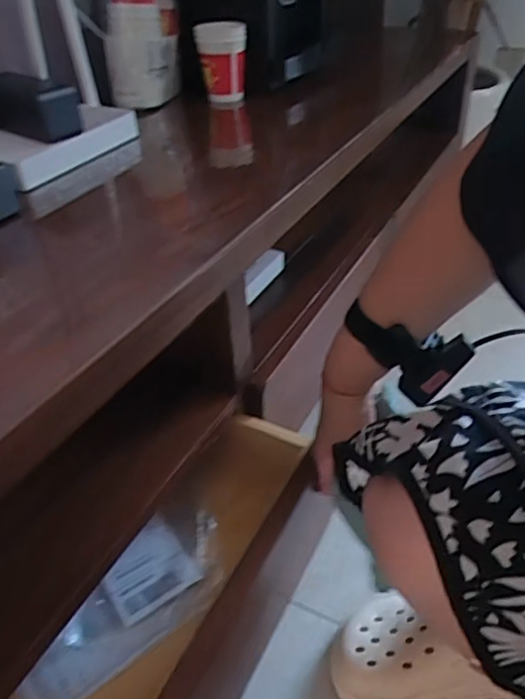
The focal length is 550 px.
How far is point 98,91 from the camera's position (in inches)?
29.97

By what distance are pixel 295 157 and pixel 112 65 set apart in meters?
0.344

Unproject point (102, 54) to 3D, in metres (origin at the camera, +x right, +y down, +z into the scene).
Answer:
(-0.234, -0.433, 0.811)

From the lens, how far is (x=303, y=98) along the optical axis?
3.090 feet

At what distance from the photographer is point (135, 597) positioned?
57.1 centimetres

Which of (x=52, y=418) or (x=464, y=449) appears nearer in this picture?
(x=464, y=449)

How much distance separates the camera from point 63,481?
506mm

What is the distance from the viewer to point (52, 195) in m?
0.613

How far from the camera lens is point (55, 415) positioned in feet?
1.129

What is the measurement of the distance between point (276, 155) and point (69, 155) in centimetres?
44.7

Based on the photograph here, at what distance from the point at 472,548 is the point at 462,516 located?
0.017 metres

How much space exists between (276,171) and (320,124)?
115 millimetres

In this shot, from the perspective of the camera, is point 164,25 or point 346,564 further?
point 164,25

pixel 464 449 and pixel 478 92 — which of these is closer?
pixel 464 449

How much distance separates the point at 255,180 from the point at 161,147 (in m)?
0.184

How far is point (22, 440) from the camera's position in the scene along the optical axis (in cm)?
32.9

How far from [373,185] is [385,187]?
0.146 ft

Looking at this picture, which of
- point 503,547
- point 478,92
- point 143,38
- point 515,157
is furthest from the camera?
point 478,92

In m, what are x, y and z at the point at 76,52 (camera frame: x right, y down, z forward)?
(-0.246, -0.394, 0.734)

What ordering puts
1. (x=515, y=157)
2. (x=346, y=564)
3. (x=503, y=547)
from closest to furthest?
(x=503, y=547)
(x=515, y=157)
(x=346, y=564)

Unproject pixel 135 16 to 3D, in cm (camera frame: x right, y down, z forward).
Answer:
(-17.8, -46.9, 77.3)

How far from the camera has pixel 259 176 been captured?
0.986 meters

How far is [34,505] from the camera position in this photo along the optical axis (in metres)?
0.483
